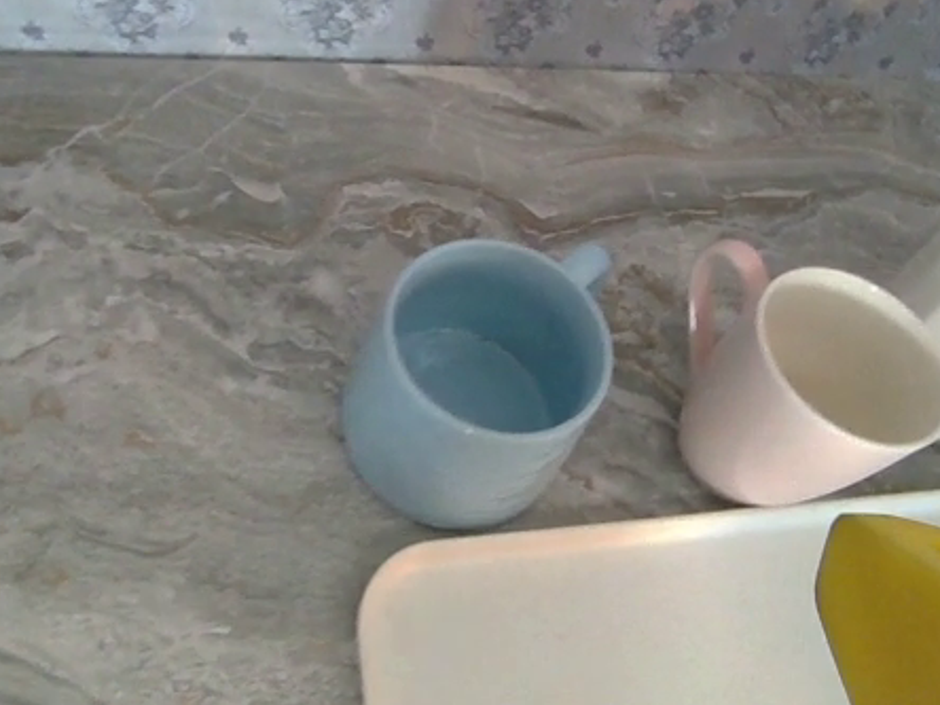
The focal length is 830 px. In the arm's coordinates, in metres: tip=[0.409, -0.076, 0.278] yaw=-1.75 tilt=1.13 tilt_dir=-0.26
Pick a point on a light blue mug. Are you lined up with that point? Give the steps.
Light blue mug: pixel (481, 375)
Spot straight below the gripper: below the picture
Gap right in the picture ≈ 0.080 m
Gap up in the picture ≈ 0.174 m
Picture right, in the arm's axes = (cos(yaw), sin(yaw)) = (cos(-1.75), sin(-1.75)) = (-0.178, -0.984)
Picture up, in the arm's axes = (-sin(yaw), cos(yaw)) = (0.984, -0.178)
Move = gap right × picture right + gap up × picture up = 0.080 × (-0.178, -0.984) + 0.174 × (0.984, -0.178) = (0.157, -0.110) m
Goal = tip + move = (0.409, -0.076) + (0.157, -0.110) = (0.566, -0.186) m
Distance to move = √(0.157² + (-0.110)²) = 0.192 m
Lined up (within 0.02 m)? 0.192 ≥ 0.02, so no
